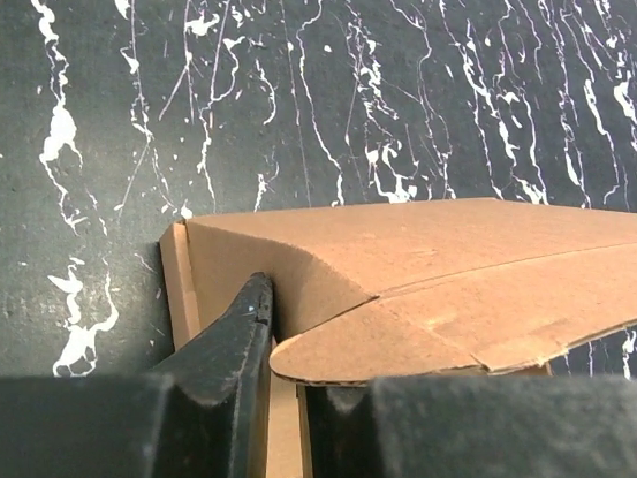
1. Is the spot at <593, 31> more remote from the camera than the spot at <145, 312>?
yep
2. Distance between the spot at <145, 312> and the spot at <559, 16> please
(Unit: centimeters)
44.5 centimetres
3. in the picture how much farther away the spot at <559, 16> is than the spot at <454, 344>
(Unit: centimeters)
37.4 centimetres
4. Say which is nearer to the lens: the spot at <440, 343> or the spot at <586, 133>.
the spot at <440, 343>
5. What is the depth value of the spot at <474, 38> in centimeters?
38.7 centimetres
